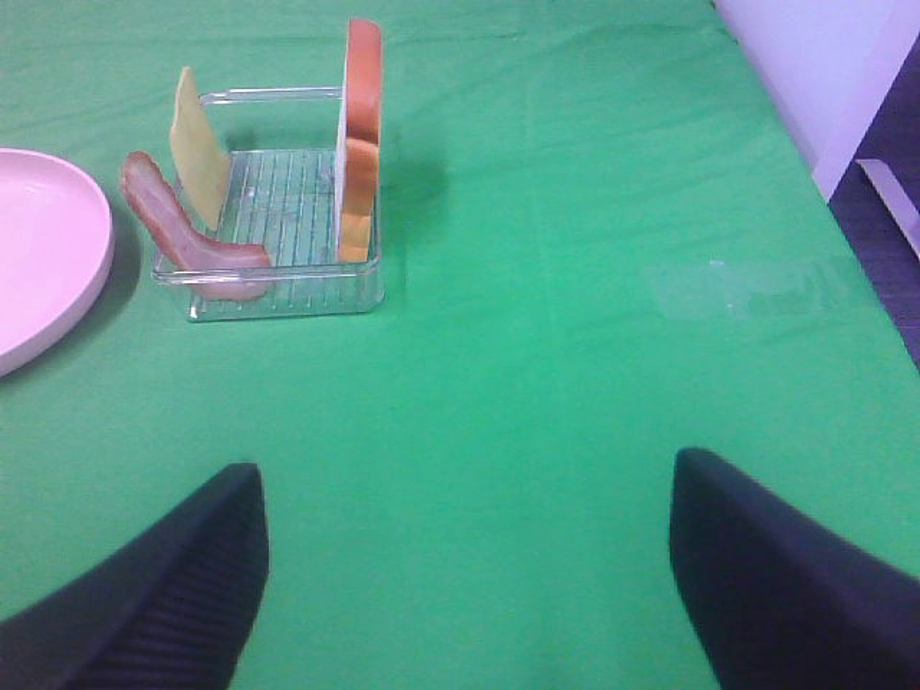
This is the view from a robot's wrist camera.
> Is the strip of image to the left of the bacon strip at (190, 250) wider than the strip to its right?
no
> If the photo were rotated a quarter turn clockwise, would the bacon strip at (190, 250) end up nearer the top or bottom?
top
